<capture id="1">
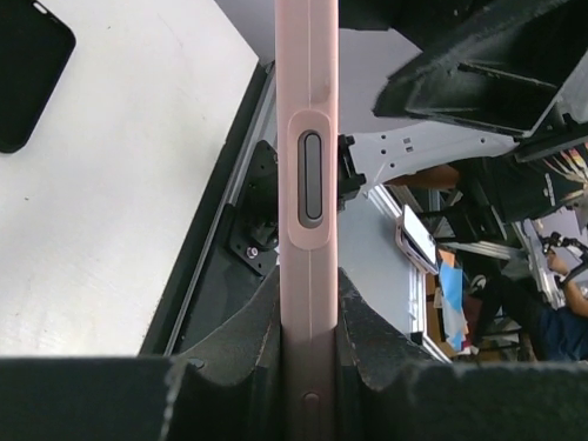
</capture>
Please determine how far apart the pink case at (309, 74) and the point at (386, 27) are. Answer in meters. ~0.186 m
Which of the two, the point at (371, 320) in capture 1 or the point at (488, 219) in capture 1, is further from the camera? the point at (488, 219) in capture 1
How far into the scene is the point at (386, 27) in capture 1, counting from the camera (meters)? ~0.251 m
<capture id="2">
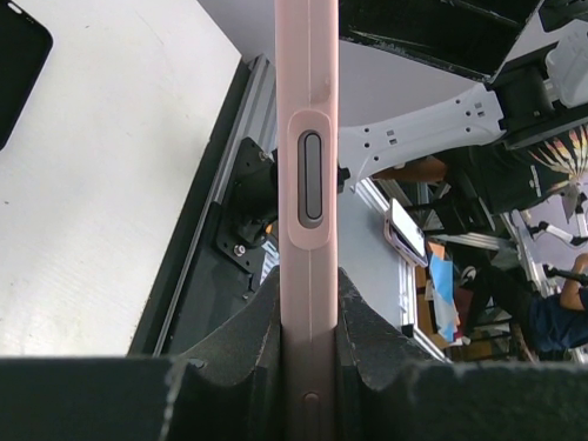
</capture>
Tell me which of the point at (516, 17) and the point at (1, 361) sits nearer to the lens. the point at (1, 361)
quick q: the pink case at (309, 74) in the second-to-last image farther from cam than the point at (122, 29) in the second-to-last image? no
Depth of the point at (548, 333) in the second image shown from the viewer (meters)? ~2.847 m
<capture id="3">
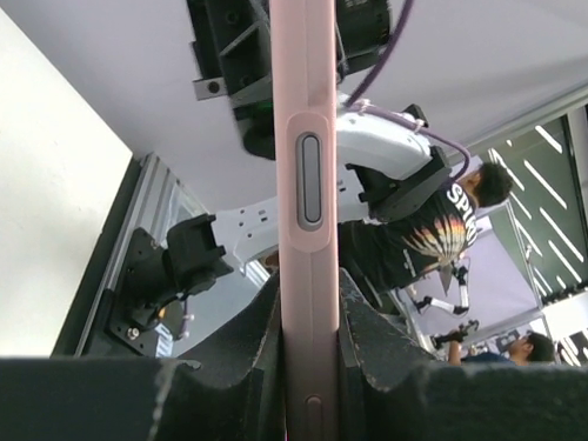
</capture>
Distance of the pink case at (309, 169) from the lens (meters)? ~0.089 m
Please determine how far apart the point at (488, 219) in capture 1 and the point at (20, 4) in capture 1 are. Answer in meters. ~1.881 m
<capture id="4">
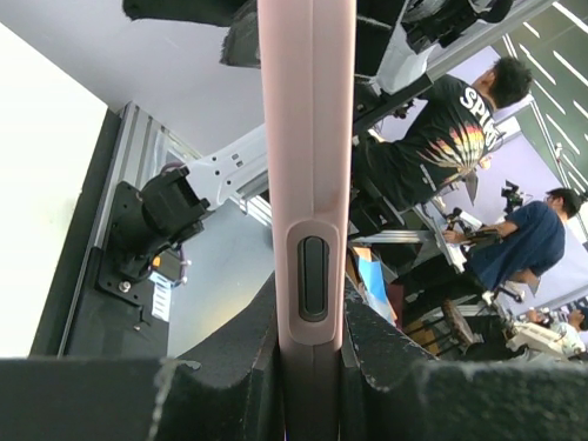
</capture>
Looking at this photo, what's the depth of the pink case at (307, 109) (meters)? ~0.067 m
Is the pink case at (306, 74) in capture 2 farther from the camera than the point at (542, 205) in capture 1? no
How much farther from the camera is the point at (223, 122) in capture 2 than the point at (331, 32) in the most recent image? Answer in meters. 0.579 m
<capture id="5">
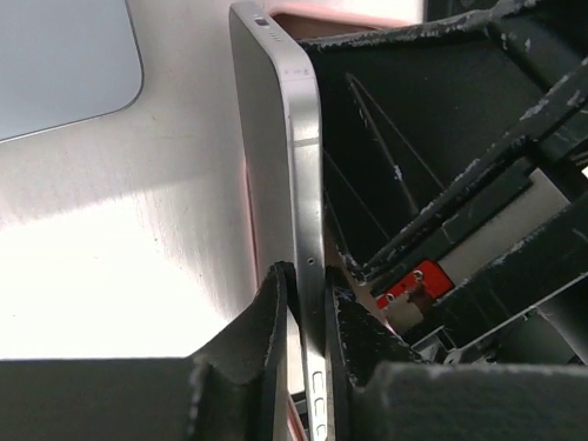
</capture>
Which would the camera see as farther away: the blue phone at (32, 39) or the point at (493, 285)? the blue phone at (32, 39)
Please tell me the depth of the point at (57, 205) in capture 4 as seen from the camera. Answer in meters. ~0.592 m
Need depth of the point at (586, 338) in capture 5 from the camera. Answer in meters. ~0.078 m
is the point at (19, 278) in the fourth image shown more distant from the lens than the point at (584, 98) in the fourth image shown no
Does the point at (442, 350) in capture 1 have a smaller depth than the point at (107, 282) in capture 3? no
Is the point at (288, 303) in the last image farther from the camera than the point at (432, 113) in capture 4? no
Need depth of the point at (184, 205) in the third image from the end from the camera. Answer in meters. ~0.884 m
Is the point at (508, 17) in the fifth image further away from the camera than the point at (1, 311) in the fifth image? no
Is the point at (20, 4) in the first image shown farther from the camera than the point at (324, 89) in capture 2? yes
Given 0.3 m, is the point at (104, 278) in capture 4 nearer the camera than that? no
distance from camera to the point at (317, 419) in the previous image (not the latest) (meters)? ~0.093 m
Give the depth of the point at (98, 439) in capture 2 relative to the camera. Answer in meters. ~0.031 m
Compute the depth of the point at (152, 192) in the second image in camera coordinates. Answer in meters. ~0.491 m
